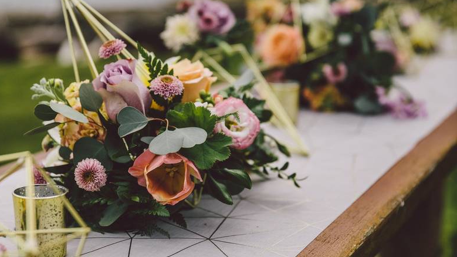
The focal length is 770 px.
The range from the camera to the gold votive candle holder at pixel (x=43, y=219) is 0.73 m.
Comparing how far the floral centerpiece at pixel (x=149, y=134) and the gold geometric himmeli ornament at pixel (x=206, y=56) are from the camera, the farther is the gold geometric himmeli ornament.
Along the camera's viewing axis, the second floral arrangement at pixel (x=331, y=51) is 1.36 m out.
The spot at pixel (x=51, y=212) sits 0.73 m from the camera.
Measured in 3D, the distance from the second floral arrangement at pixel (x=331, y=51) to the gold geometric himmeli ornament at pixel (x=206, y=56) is 0.31 m.
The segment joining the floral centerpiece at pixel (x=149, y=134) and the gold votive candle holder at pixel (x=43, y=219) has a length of 0.14 m.
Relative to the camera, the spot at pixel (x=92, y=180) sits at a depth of 0.77 m.
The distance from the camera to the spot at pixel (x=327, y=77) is 1.35 m.
